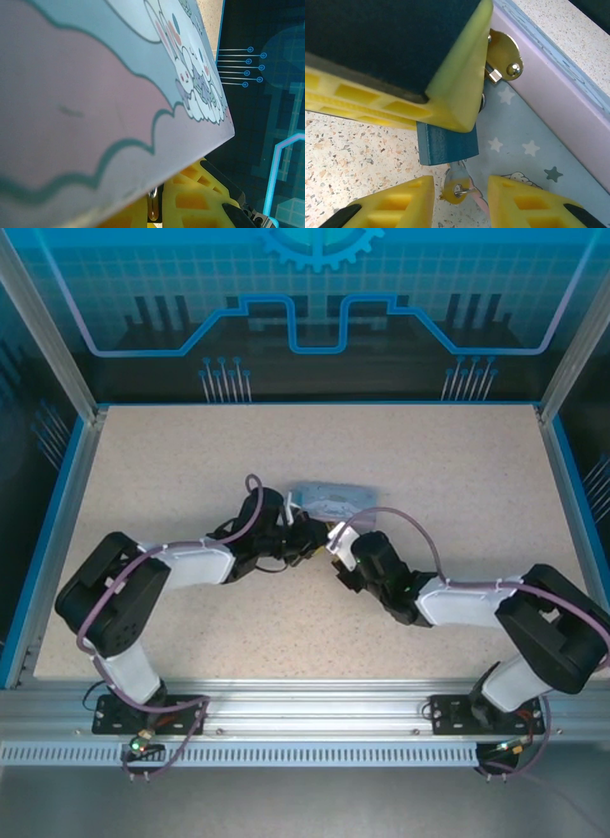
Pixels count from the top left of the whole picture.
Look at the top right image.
Depth estimate for the key seen at x=456, y=184, please. In centimeters, please. Use a full sentence.
=> The depth of the key seen at x=456, y=184 is 7.9cm.
Depth estimate for the teal padlock seen at x=445, y=145, please. In centimeters, please. Use a full sentence.
=> The depth of the teal padlock seen at x=445, y=145 is 6.2cm.
Depth estimate for the pale blue cartoon tin seen at x=519, y=128, please. In centimeters, please. Use a full sentence.
=> The depth of the pale blue cartoon tin seen at x=519, y=128 is 8.3cm.
Estimate how far the pale blue cartoon tin seen at x=519, y=128 sits to the left or right of the gripper tips. In centimeters, please. Use a full sentence.
=> The horizontal offset in the image from the tool tip to the pale blue cartoon tin seen at x=519, y=128 is 2.6cm right.
Give me the in-plane correction for aiming the gripper at the key seen at x=456, y=184. In centimeters, please. Use a full sentence.
=> Pointing the fingers straight at the key seen at x=456, y=184 calls for a shift of 0.2cm left and 1.1cm up.
